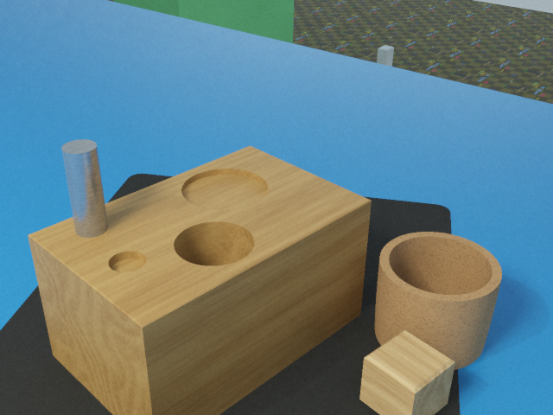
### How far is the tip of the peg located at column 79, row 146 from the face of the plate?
~4 cm

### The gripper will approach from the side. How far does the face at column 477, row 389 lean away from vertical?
~90°

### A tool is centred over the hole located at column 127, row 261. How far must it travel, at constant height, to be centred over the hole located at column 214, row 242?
~4 cm

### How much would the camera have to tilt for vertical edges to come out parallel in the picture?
~30°

